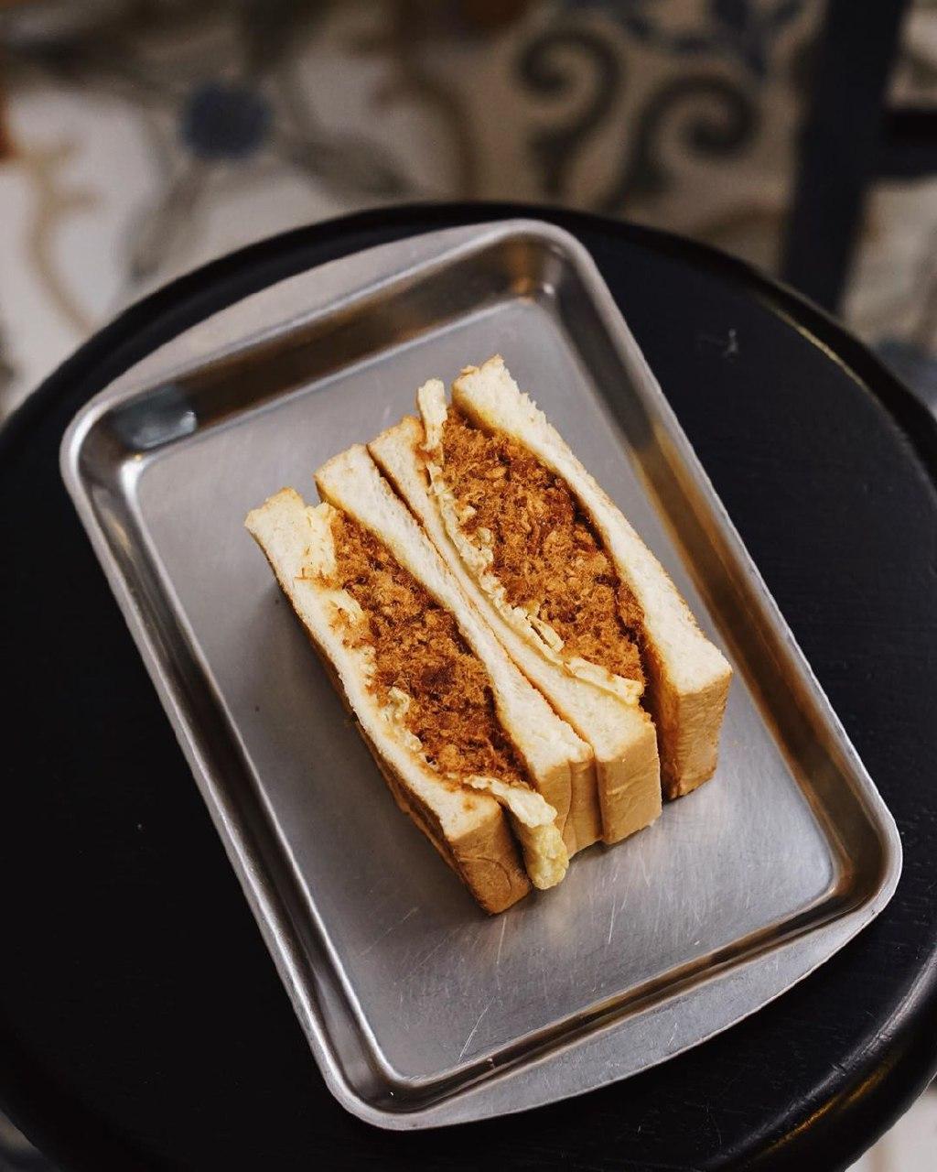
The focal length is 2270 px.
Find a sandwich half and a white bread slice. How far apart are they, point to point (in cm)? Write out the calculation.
Sandwich half: pixel (425, 685), depth: about 56.3 cm
White bread slice: pixel (656, 594), depth: about 56.6 cm
Gap in the image plane: about 6.2 cm
Depth gap = 56.6 - 56.3 = 0.3 cm
Straight-line distance = sqrt(gap in the image plane^2 + depth gap^2) = sqrt(6.2^2 + 0.3^2) = 6.2 cm
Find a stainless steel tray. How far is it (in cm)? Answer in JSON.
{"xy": [315, 777], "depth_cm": 59.1}
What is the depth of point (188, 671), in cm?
60.3
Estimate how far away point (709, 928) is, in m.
0.566
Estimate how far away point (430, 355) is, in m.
0.641
